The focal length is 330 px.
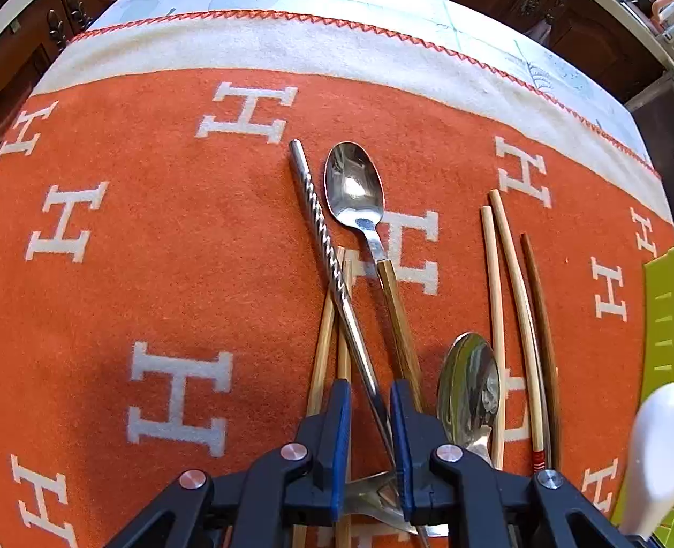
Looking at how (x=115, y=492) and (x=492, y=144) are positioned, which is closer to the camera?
(x=115, y=492)

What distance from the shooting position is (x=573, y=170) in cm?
20.2

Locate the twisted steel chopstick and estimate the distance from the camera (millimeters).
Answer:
[324,244], 142 millimeters

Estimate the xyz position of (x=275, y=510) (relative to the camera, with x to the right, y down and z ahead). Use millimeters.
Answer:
(-14, 48, 54)

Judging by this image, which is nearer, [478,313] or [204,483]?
[204,483]

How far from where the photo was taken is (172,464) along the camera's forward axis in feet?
0.360

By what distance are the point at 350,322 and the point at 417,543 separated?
0.115m

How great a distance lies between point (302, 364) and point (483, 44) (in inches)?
12.31

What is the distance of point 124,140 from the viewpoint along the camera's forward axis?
5.66 inches

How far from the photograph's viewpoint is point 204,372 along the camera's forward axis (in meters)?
0.123

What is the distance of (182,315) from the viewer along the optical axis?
128 millimetres

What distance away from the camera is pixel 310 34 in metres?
0.187

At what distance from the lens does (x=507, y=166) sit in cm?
18.3

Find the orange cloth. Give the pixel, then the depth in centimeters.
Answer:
(99, 276), 12.4 centimeters

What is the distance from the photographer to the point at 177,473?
0.109m

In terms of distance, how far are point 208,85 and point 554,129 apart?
0.258 meters

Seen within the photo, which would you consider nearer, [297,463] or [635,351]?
[297,463]

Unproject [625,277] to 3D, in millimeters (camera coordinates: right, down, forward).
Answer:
(226, -5, 187)

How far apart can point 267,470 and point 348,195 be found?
0.120 metres
